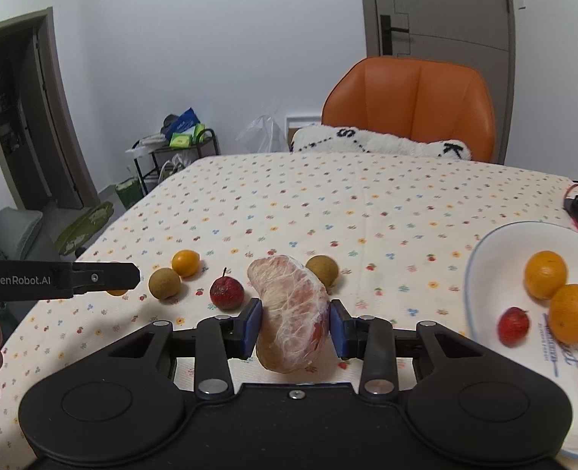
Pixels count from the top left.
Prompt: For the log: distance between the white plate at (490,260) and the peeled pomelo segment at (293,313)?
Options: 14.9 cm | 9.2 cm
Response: 14.9 cm

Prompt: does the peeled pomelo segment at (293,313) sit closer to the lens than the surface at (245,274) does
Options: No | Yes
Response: Yes

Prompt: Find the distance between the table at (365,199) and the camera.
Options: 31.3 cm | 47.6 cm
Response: 31.3 cm

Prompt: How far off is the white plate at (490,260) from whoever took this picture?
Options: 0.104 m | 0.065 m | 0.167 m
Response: 0.167 m

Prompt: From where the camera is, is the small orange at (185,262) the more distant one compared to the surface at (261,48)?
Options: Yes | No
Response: No

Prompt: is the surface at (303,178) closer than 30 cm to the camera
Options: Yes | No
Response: No

